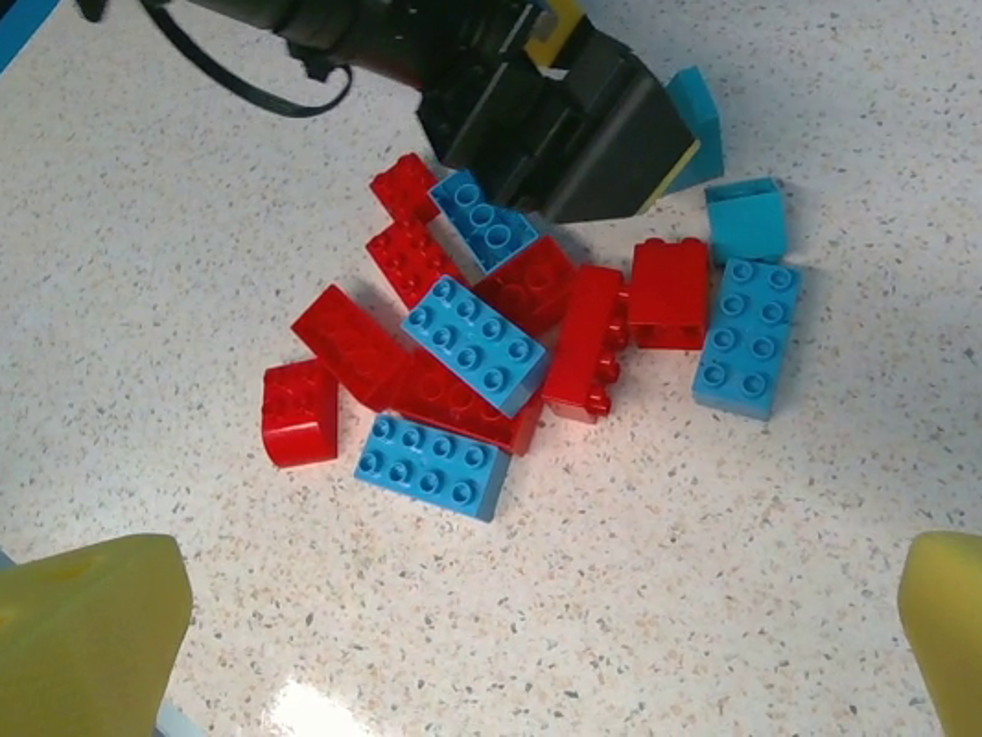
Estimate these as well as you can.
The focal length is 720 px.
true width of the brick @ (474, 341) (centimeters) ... 3
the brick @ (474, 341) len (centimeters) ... 7
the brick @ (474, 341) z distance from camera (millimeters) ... 310
